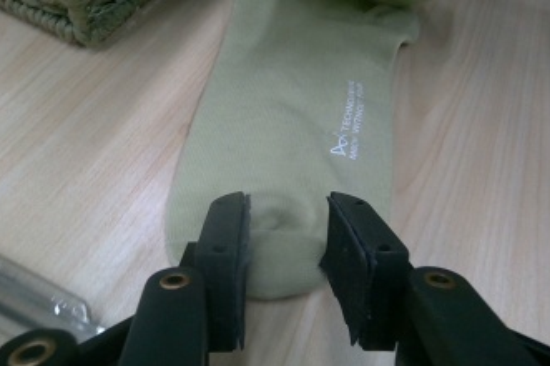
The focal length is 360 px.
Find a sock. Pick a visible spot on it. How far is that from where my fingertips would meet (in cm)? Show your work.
Where the fingertips would meet: pixel (283, 223), depth ≈ 11.4 cm
Sock: pixel (289, 137), depth ≈ 12.1 cm
Forward = object depth - fingertip depth = 12.1 - 11.4 = 0.7 cm
Right of the fingertips ≈ 0.3 cm
Down from the fingertips ≈ -2.8 cm
Total distance = sqrt(forward^2 + right^2 + down^2) = sqrt(0.7^2 + 0.3^2 + (-2.8)^2) = 2.9 cm
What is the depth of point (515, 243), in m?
0.134
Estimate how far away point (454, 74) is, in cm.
17.4
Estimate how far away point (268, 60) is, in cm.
14.9
